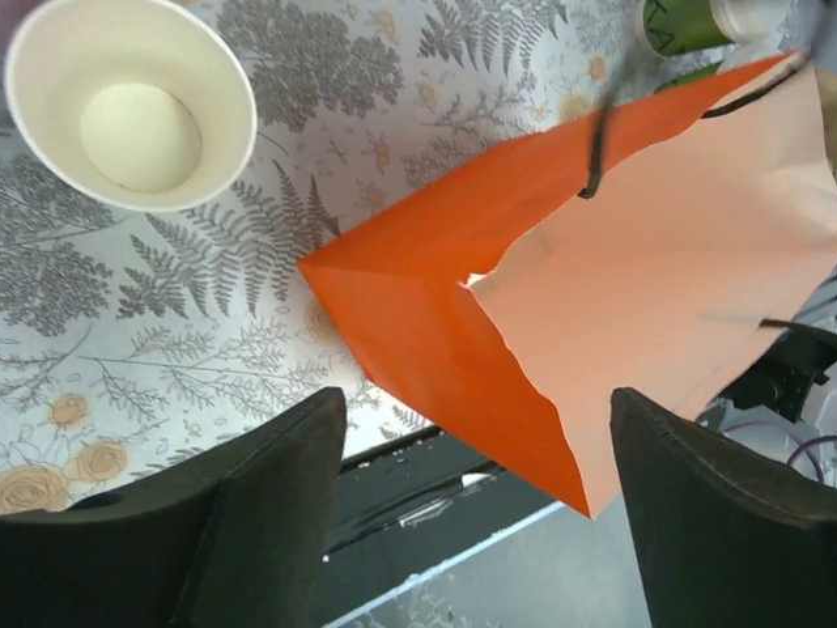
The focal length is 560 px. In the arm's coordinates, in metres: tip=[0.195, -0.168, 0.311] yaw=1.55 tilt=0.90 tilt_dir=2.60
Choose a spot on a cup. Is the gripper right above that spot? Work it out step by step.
Cup: pixel (130, 97)
Going straight down, the gripper lands at: (261, 299)
Offset right in the image ≈ -0.073 m
Offset up in the image ≈ 0.122 m
Image right, in the arm's axes = (cos(yaw), sin(yaw)) = (cos(1.55), sin(1.55)) = (0.021, 1.000)
Image up, in the arm's axes = (-sin(yaw), cos(yaw)) = (-1.000, 0.021)
Move = offset right × image right + offset up × image up = -0.073 × (0.021, 1.000) + 0.122 × (-1.000, 0.021) = (-0.124, -0.070) m
Goal = tip + move = (0.195, -0.168) + (-0.124, -0.070) = (0.071, -0.238) m
Length of the move = √((-0.124)² + (-0.070)²) = 0.142 m
Lined up (within 0.02 m)? 0.142 ≥ 0.02, so no
